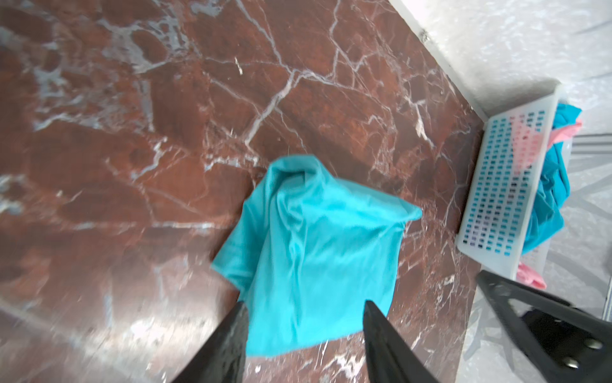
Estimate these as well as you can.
finger-to-teal cloth at pixel (307, 256) gap (cm):
10.1
